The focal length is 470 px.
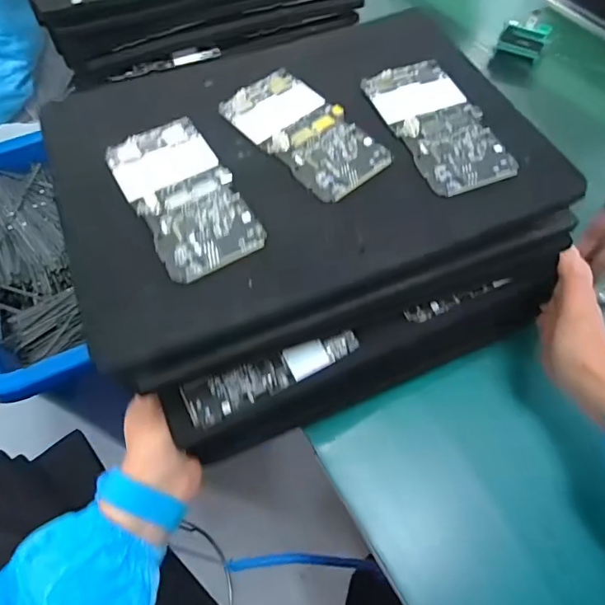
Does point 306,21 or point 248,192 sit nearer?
point 248,192

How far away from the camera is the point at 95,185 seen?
0.32 metres

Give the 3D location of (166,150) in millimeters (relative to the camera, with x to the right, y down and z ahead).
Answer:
(-99, -110, 343)

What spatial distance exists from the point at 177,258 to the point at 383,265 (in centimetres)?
13.1

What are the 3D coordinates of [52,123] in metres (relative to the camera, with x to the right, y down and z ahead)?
(-0.188, -0.135, 0.356)

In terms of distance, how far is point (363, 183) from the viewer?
328 mm

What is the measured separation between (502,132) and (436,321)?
14.7cm

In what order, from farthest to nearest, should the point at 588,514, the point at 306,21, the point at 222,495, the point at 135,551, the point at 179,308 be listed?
the point at 222,495 > the point at 306,21 > the point at 588,514 > the point at 135,551 > the point at 179,308

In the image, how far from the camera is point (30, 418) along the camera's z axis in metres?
1.29

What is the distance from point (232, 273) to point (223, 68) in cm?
20.9

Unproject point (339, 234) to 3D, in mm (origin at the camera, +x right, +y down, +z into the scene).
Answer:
(24, -44, 309)

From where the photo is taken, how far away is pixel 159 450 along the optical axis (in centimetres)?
34.4

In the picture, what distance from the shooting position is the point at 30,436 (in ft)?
4.02

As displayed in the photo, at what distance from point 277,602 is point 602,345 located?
2.694ft

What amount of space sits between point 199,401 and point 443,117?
0.28 meters

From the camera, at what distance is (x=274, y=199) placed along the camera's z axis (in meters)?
0.32

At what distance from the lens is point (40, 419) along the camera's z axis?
4.238ft

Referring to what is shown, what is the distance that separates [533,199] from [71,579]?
15.21 inches

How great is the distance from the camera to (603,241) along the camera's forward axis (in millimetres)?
423

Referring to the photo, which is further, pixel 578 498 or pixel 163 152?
pixel 578 498

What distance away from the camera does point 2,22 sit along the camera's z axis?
3.105 feet

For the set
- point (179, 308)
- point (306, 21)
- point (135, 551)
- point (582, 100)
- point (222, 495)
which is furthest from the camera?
point (222, 495)

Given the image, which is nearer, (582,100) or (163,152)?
(163,152)
